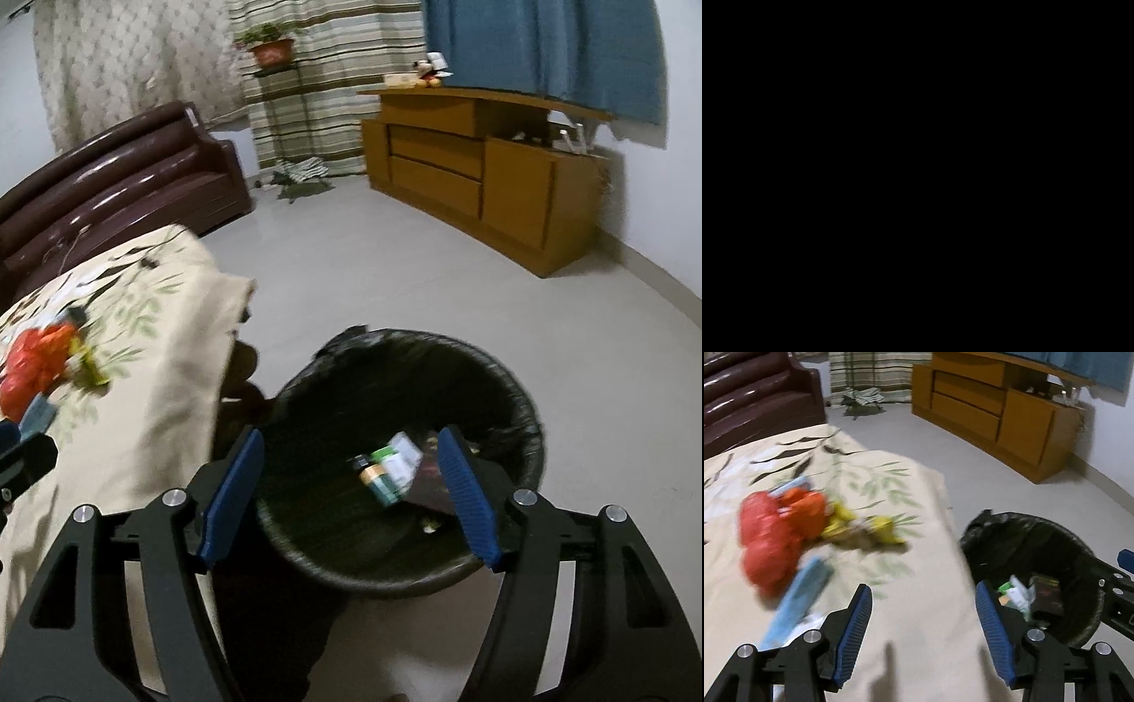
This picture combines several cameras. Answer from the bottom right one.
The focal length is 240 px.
**Question:** How far away from the viewer does the orange wrapper at pixel (806, 509) sit?
**Answer:** ~0.186 meters.

**Question:** How far away from the viewer does the light blue packet at pixel (798, 599) sit?
**Answer:** ~0.151 meters.

**Question:** How far away from the viewer does the wooden cabinet at pixel (999, 410) sit?
**Answer:** ~1.292 meters.

**Question:** How far away from the viewer does point (791, 418) sit?
**Answer:** ~1.633 meters.

